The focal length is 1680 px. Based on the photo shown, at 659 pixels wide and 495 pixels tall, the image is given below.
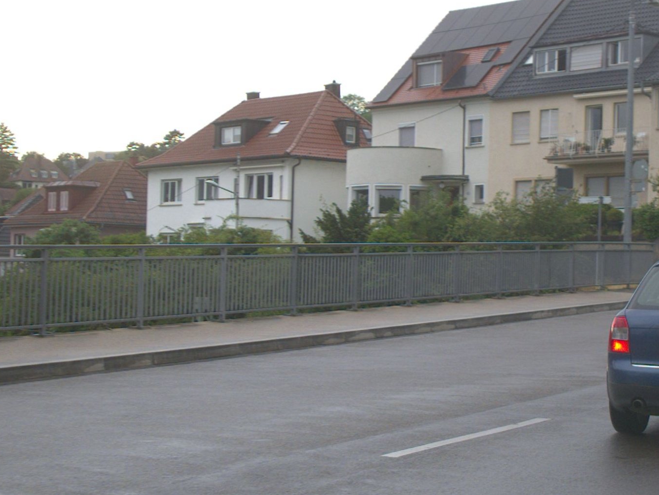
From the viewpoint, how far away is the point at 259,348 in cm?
2195

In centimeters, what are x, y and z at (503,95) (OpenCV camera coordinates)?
(764, -662, 7379)

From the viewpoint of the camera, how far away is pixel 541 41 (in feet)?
246

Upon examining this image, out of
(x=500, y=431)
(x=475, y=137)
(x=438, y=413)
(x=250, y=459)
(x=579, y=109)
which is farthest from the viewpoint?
(x=475, y=137)

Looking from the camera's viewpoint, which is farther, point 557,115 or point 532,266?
point 557,115

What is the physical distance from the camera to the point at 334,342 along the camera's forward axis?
23.8m

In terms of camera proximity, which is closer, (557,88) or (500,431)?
(500,431)

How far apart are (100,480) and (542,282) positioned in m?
28.1

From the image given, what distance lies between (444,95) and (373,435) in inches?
2547

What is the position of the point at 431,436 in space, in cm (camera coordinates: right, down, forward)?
(77, 140, 1254)

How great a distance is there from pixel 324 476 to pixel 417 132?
225 ft

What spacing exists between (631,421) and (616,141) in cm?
5576

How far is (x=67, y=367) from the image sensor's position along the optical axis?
724 inches

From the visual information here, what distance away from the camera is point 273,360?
67.3ft

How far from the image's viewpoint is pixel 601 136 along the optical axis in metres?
69.4

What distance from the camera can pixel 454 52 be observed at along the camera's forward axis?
3044 inches

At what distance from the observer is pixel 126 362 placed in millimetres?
19456

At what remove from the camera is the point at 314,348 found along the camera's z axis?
22496mm

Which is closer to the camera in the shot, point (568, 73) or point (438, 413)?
point (438, 413)

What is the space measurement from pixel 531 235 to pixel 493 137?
99.2 ft

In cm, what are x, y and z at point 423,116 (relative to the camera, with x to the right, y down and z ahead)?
(436, -605, 7809)

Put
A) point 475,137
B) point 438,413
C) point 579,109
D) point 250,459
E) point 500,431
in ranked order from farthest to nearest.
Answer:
point 475,137, point 579,109, point 438,413, point 500,431, point 250,459

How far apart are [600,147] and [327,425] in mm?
55921
